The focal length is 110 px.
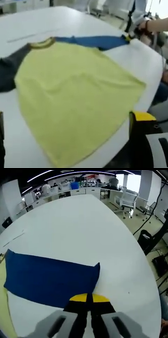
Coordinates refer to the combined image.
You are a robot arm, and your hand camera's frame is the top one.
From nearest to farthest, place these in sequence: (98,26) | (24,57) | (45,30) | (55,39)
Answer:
(24,57) < (55,39) < (45,30) < (98,26)

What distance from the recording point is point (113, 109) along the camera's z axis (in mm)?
273

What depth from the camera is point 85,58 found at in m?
0.39

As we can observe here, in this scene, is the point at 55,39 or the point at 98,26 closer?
the point at 55,39

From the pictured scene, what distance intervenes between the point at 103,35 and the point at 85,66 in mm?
310

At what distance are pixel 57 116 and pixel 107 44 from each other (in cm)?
41.0

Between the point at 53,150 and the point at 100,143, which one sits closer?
the point at 53,150

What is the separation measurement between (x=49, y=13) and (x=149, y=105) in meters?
0.93

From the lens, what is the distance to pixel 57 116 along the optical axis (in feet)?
0.76

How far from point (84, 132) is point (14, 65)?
0.29 m

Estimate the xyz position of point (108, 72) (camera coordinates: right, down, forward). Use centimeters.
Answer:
(8.6, -3.8, 36.1)

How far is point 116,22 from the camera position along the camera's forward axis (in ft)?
10.64

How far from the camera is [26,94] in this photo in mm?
245

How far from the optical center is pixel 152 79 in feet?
1.28

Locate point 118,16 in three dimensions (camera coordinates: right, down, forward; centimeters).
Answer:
(160.8, -275.8, 378.0)

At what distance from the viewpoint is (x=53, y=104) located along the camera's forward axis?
0.815 ft

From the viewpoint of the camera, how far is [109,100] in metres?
0.29

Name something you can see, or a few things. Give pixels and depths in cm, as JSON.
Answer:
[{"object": "blue sleeve", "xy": [94, 42], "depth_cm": 48.2}, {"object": "collar", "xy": [41, 43], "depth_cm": 39.5}, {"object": "shirt", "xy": [74, 93], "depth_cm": 28.3}]
